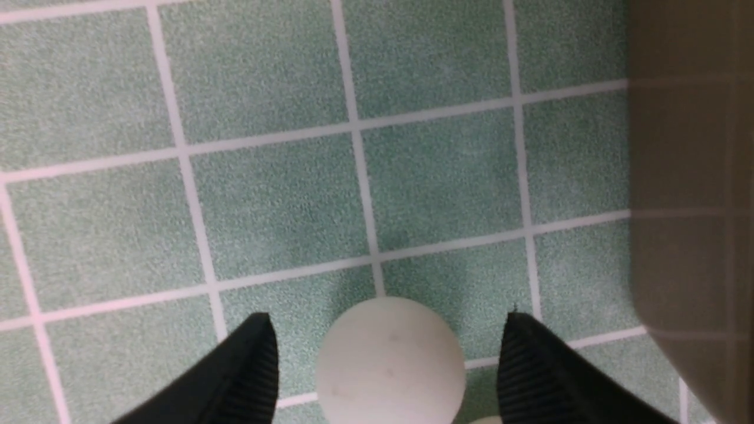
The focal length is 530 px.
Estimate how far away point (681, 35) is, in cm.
12.6
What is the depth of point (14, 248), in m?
0.145
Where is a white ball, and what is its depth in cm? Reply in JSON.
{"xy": [391, 373], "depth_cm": 12.9}
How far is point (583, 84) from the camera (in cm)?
15.9
